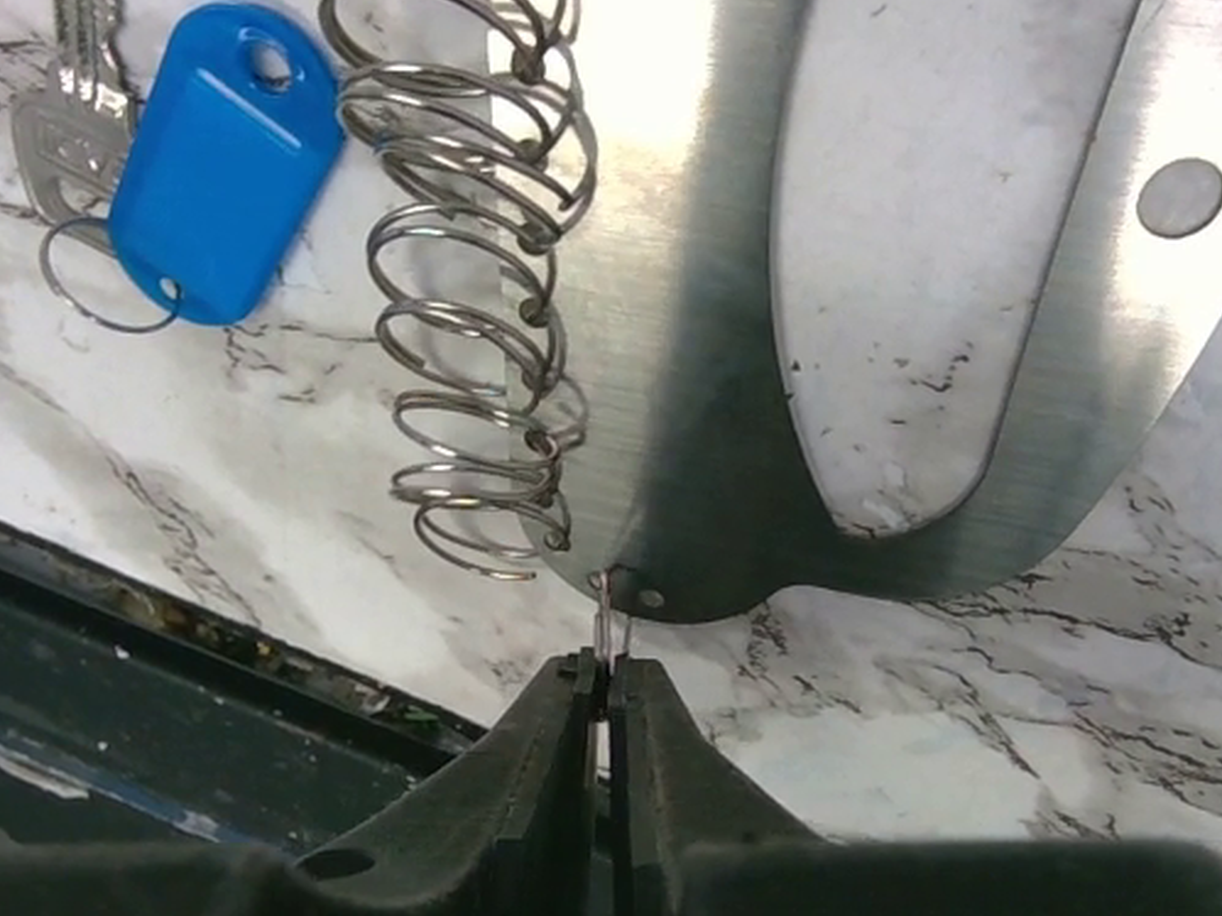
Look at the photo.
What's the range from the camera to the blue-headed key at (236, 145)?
12.1 cm
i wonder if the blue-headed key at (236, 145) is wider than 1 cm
yes
